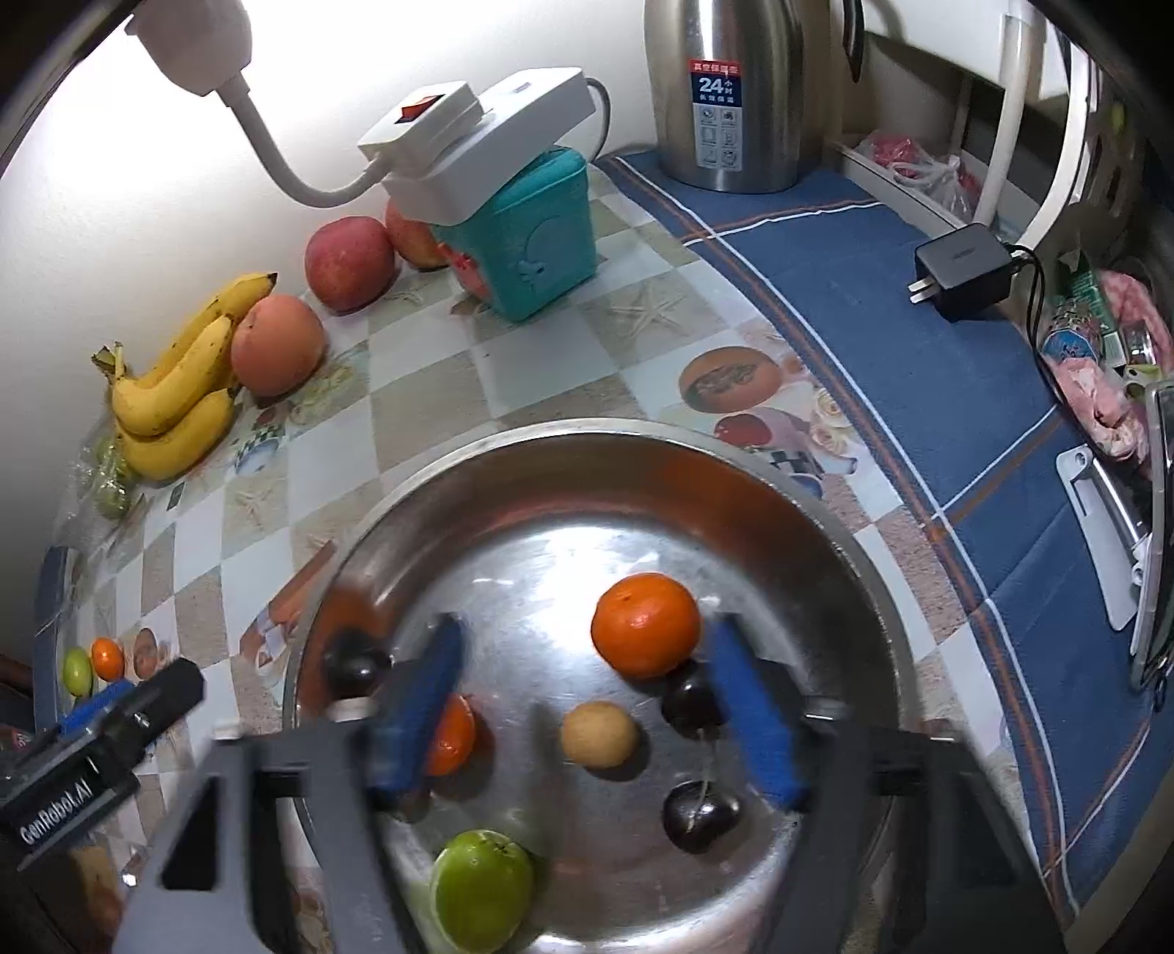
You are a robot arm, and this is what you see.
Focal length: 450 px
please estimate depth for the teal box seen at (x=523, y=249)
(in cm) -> ~20.1 cm.
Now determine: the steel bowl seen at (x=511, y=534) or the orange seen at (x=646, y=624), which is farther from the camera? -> The steel bowl.
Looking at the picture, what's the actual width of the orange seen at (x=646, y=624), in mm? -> ~35 mm.
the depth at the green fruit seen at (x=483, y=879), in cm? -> ~10.7 cm.
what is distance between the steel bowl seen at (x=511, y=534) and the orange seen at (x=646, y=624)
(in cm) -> ~7.4 cm.
